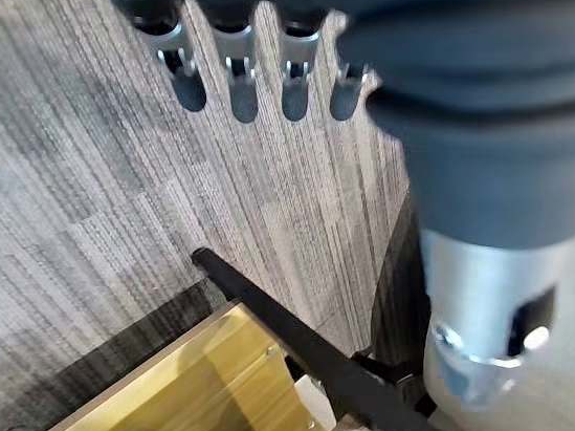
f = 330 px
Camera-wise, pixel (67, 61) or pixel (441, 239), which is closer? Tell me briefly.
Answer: That would be pixel (441, 239).
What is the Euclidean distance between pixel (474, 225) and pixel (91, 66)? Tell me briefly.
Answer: Estimated: 38.2 cm.
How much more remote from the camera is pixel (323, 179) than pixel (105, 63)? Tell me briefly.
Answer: That's about 23.8 cm.
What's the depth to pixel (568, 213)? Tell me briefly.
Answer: That's 5.7 cm.
